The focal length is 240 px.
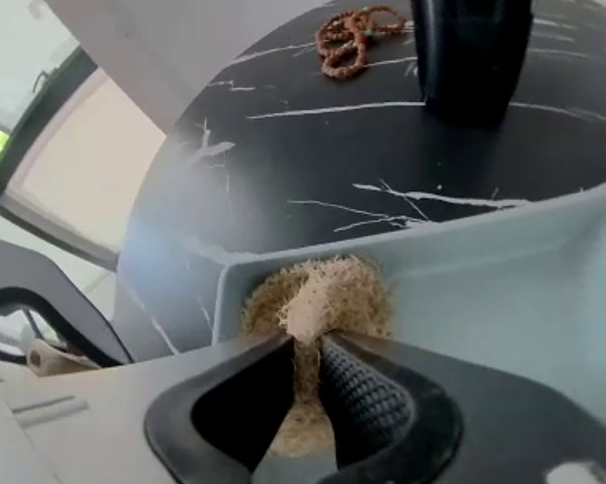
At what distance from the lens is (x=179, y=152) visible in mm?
256

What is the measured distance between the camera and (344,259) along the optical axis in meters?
0.119

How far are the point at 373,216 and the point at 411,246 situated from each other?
0.035m

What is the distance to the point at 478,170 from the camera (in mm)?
121

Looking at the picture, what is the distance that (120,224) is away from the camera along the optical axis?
108.2cm

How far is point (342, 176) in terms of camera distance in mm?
155

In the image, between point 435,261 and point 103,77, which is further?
point 103,77

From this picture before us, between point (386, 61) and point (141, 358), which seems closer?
point (141, 358)

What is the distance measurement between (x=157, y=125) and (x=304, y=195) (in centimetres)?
62.2

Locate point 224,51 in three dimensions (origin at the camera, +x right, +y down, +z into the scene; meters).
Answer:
(-0.196, -0.461, 0.471)

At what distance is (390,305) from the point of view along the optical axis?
0.368 feet

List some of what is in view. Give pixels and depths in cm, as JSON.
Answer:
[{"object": "scrubber", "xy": [314, 286], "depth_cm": 11.5}]

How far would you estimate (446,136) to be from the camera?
0.450ft

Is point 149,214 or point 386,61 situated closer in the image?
point 386,61

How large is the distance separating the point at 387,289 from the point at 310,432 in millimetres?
85

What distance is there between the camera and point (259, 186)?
181mm

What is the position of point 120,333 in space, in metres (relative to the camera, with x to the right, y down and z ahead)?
(-0.159, 0.083, 0.180)
